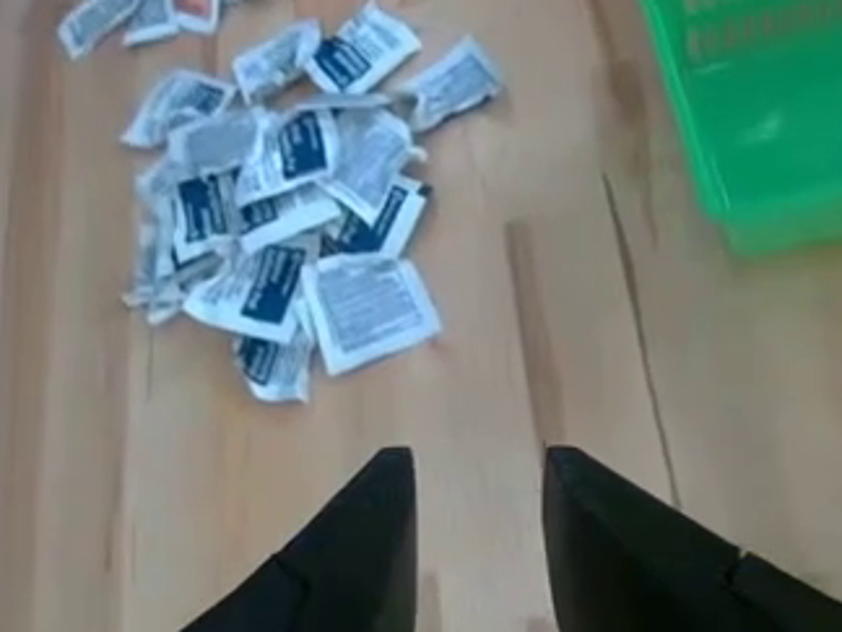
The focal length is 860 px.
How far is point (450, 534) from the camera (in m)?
0.31
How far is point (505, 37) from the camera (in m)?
0.38
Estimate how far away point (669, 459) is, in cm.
29.9
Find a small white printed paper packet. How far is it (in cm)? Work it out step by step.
Pixel: (372, 310)
Endpoints: (313, 323), (421, 285)
Apparent size = √((421 - 313)² + (323 - 285)²) = 114 px
Physical size ≈ 4.7 cm
Distance from the camera = focal length · physical size / apparent size = 860 · 4.7 / 114 = 35.5 cm
